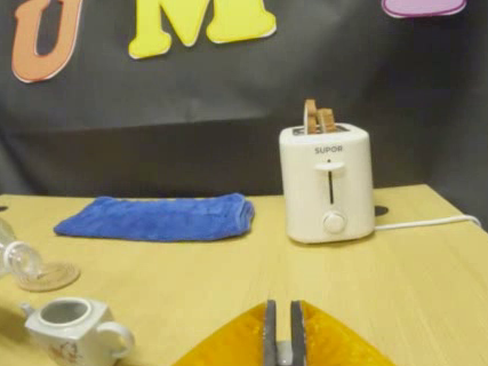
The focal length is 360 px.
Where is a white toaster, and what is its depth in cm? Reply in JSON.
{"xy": [324, 156], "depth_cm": 47.7}
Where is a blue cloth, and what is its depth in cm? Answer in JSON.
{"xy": [176, 219], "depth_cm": 59.5}
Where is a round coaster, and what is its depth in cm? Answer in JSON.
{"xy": [60, 273], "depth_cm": 38.5}
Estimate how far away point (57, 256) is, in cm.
44.8
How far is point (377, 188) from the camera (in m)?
0.75
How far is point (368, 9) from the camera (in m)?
0.64
